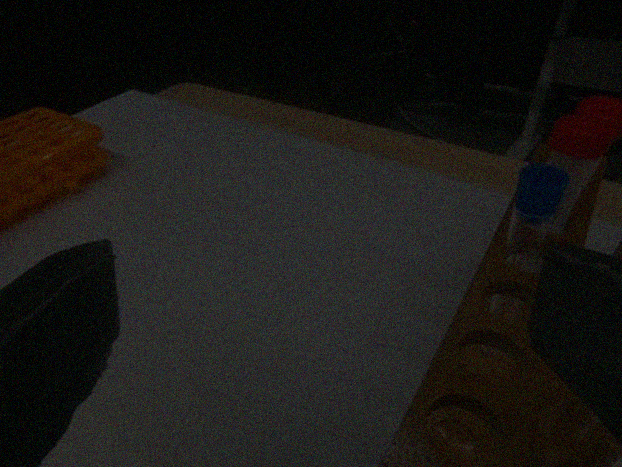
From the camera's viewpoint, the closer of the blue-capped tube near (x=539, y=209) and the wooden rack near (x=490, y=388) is the wooden rack.
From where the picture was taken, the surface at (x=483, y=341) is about 16 centimeters away.
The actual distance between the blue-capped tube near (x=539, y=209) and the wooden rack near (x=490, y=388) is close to 7 centimeters.
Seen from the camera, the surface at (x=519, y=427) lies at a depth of 13 centimeters.
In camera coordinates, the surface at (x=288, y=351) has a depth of 25 centimeters.
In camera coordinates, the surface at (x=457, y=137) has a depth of 173 centimeters.
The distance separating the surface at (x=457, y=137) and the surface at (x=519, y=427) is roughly 173 centimeters.
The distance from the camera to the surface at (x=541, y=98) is 150 centimeters.
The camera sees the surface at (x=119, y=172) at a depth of 42 centimeters.
